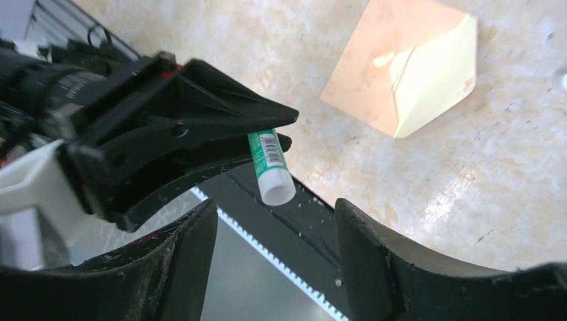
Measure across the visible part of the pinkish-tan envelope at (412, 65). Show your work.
Real size ≈ 15.9 cm
Edge pixels: (352, 35), (467, 94)
Size in the image = √((467 − 352)² + (94 − 35)²) = 129 px
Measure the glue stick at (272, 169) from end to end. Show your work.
Real size ≈ 4.9 cm
Edge pixels: (264, 130), (280, 205)
Size in the image = √((280 − 264)² + (205 − 130)²) = 77 px
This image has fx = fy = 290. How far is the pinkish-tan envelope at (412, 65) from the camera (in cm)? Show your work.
Distance from the camera = focal length × real size / size in the image = 290 × 15.9 / 129 = 35.7 cm
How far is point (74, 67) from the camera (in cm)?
17.4
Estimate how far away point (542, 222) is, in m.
0.325
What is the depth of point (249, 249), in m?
0.462
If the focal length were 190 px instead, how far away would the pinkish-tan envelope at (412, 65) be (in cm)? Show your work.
Distance from the camera = focal length × real size / size in the image = 190 × 15.9 / 129 = 23.4 cm
